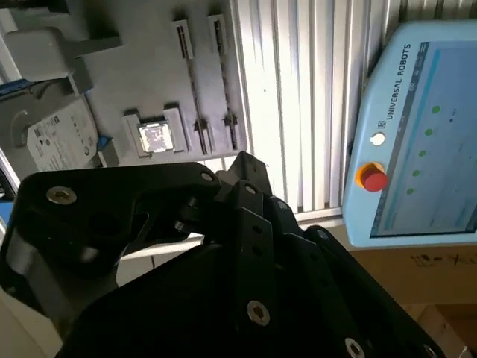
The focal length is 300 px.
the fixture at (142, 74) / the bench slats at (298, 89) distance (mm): 178
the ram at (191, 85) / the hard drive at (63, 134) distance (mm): 138
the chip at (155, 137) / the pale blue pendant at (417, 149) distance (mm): 321
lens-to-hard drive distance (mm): 273
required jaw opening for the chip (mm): 36
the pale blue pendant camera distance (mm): 364
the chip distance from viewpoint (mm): 342
